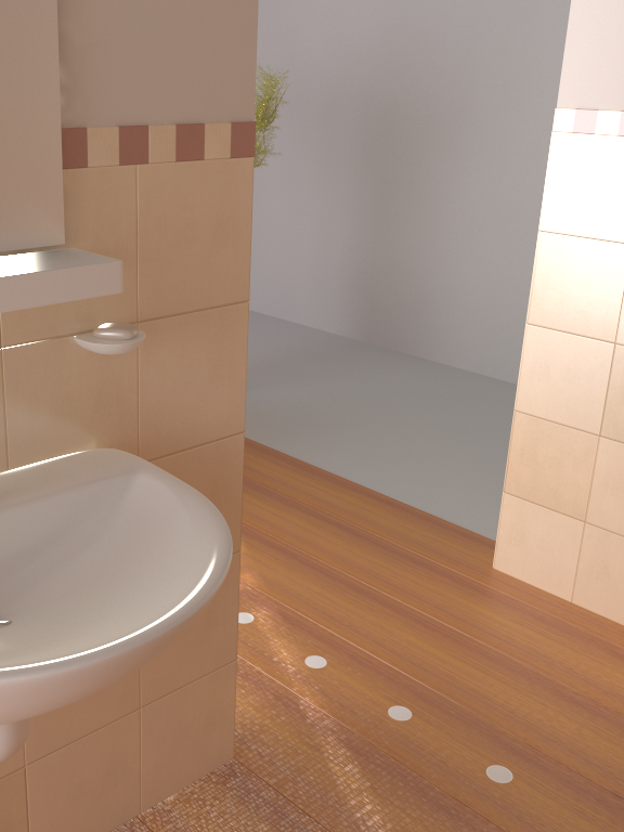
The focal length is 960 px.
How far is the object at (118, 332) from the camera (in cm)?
158.6
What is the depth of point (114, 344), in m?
1.578
